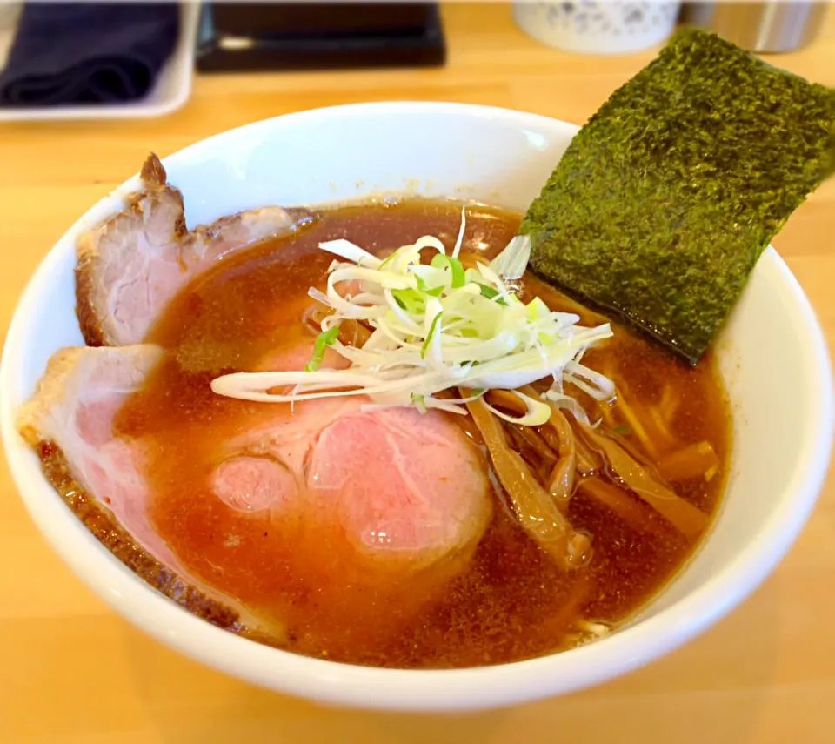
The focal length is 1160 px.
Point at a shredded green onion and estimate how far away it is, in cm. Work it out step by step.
Location: (437, 335)
Opposite edges: (211, 384), (608, 331)
Size in the image = sqrt((608 - 211)^2 + (384 - 331)^2) = 401 px
True size ≈ 9.9 cm
Depth = focal length * true size / size in the image = 1160 * 9.9 / 401 = 28.6 cm
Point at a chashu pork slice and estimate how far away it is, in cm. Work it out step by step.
Location: (113, 470)
Opposite edges: (53, 355), (228, 629)
Size in the image = sqrt((228 - 53)^2 + (629 - 355)^2) = 325 px
True size ≈ 7.2 cm
Depth = focal length * true size / size in the image = 1160 * 7.2 / 325 = 25.7 cm
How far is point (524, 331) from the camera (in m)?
0.28
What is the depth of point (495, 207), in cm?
35.4
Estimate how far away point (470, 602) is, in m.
0.26
